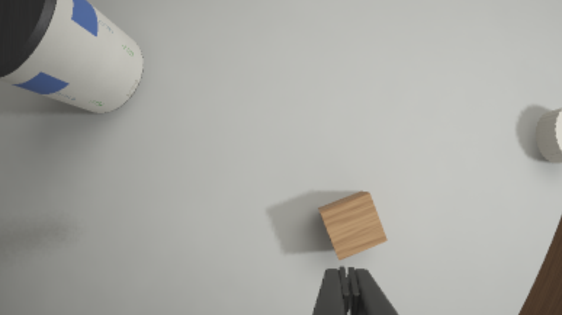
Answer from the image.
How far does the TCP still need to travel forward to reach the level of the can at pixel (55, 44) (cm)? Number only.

5.5

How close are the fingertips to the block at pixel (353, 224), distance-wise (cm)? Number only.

11.3

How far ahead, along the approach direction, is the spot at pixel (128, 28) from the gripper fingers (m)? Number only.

0.170

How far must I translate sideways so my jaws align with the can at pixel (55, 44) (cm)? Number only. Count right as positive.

-14.2

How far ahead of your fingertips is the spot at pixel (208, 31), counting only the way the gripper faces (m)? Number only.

0.170

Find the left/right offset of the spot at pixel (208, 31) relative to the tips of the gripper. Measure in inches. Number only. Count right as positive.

-3.6

